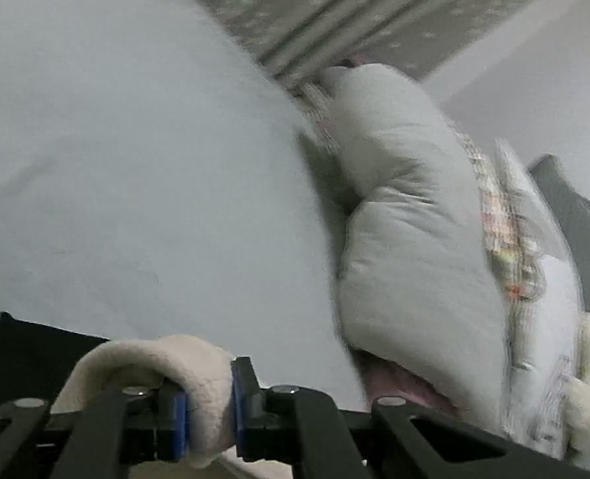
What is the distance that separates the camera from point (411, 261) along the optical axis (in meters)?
0.677

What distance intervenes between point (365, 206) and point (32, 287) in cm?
62.8

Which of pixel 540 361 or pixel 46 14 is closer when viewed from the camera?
pixel 46 14

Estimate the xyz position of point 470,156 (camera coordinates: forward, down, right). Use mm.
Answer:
(886, -158, 341)

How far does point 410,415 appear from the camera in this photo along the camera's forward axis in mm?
94

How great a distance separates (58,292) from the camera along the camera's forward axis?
0.285 metres

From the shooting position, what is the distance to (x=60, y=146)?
1.218 ft

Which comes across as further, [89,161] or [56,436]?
[89,161]

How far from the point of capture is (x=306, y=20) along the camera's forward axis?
211.2cm

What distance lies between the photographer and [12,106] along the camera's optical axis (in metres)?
0.343

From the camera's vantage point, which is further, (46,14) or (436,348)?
(436,348)

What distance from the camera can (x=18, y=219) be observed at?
287 mm

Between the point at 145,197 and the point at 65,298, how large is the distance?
173 millimetres

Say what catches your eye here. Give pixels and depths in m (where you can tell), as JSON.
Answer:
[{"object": "folded duvet", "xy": [411, 226], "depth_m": 0.714}, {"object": "cream cloth", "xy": [155, 363]}]

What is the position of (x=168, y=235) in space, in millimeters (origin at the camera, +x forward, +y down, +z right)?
(438, -4, -116)

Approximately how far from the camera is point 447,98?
2.443 metres

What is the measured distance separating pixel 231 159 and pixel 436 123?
44.3 centimetres

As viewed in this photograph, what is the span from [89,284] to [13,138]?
133 mm
